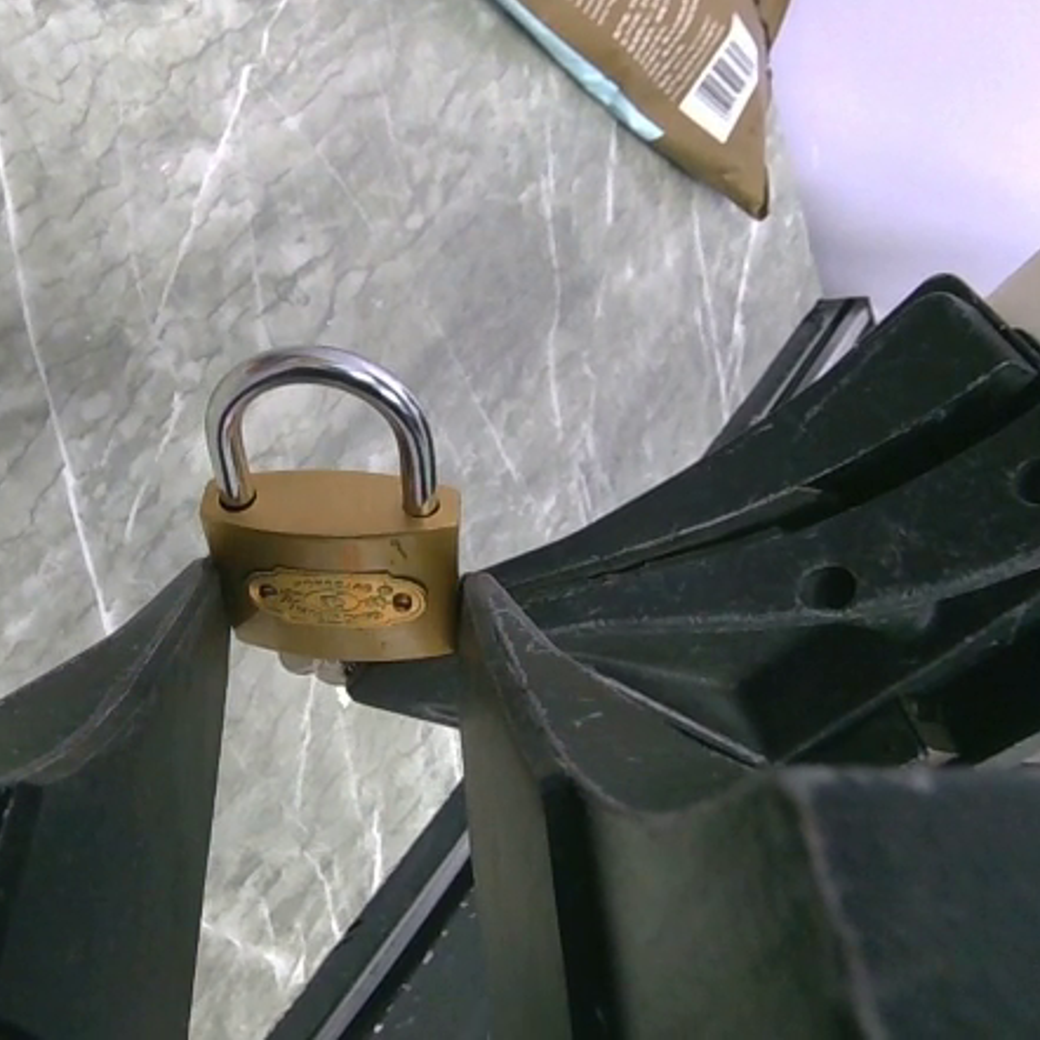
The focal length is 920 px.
[request] Would tapping the steel shackle from the left move it closer to the middle of the image?
[reply] yes
[request] For the steel shackle to come late in a sideways sweep across the picture, which side should the sweep start on, left or right?
[reply] right
